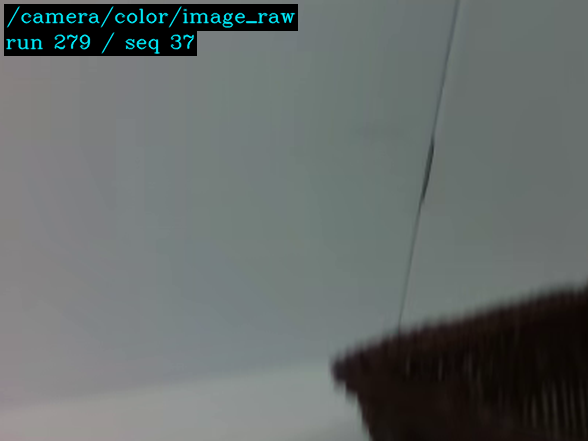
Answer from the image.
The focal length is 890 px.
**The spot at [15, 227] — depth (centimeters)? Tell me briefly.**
The spot at [15, 227] sits about 45.8 centimetres away.

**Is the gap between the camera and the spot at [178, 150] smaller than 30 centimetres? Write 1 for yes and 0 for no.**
0

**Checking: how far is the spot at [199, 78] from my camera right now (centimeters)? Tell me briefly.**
About 49.0 centimetres.

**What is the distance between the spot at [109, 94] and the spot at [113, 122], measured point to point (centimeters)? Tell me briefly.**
Straight line: 1.5 centimetres.

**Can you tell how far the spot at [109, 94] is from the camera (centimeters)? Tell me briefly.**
Close to 46.6 centimetres.

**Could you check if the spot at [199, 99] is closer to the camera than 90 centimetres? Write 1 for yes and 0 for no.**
1

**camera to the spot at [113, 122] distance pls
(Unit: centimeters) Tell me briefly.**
That's 47.1 centimetres.

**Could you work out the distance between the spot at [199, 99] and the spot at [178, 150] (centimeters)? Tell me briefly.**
It's about 3.1 centimetres.

